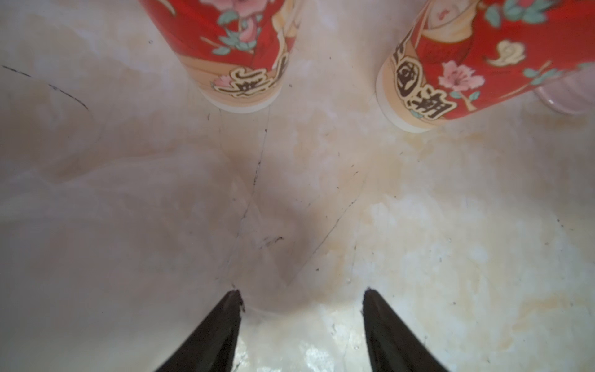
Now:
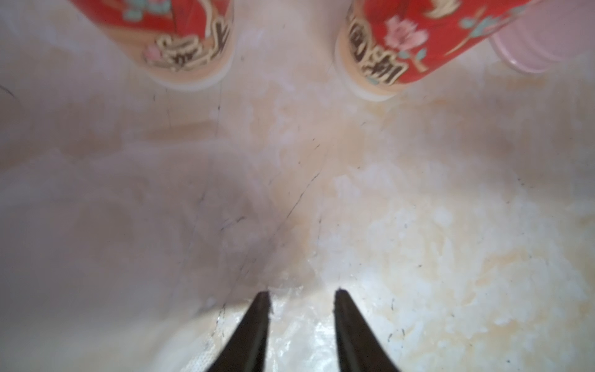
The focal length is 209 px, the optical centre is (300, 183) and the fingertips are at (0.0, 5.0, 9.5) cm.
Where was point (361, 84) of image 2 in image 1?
[403, 116]
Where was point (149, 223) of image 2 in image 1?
[191, 236]
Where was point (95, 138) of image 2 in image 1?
[151, 151]
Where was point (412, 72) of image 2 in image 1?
[459, 110]
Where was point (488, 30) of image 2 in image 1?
[550, 80]
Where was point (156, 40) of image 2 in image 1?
[231, 71]
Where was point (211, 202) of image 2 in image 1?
[252, 220]
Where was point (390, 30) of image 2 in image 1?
[445, 72]
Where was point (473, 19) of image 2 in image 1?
[537, 70]
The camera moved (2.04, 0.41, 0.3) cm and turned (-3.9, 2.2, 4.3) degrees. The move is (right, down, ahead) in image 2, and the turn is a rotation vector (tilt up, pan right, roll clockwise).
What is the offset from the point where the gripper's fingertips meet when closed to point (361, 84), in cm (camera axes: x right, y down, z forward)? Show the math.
Match in image 1: (403, 116)
Lens distortion: small
Corrected for the turn = (403, 116) rotated by (3.9, -2.2, -4.3) degrees = (390, 94)
Disparity in x = 390 - 361 = 29 px
Pixels from centre = 390 - 300 = 90 px
Depth = (focal length * move right - pixels from centre * move ahead) / disparity = (209 * 2.04 - 90 * 0.3) / 29 = (426.36 - 27) / 29 = 399.36 / 29 = 13.8 cm
Right of the camera: about 4.0 cm
Down from the camera: about -6.2 cm
Offset = (right, down, depth) - fingertips = (4.0, -6.2, 13.8) - (0.0, 5.0, 9.5) = (4.0, -11.2, 4.3) cm
If I closed now, would that point be between the fingertips? no
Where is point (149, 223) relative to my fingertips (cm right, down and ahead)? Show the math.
Match in image 1: (191, 236)
Lens distortion: small
Corrected for the turn = (191, 236) rotated by (3.9, -2.2, -4.3) degrees = (186, 230)
Disparity in x = 186 - 149 = 37 px
Pixels from centre = 186 - 300 = -114 px
Depth = (focal length * move right - pixels from centre * move ahead) / disparity = (209 * 2.04 - (-114) * 0.3) / 37 = (426.36 - (-34.2)) / 37 = 460.56 / 37 = 12.4 cm
Right of the camera: about -9.0 cm
Down from the camera: about 2.2 cm
Offset = (right, down, depth) - fingertips = (-9.0, 2.2, 12.4) - (0.0, 5.0, 9.5) = (-9.0, -2.8, 2.9) cm
If I closed now, would that point be between the fingertips? no
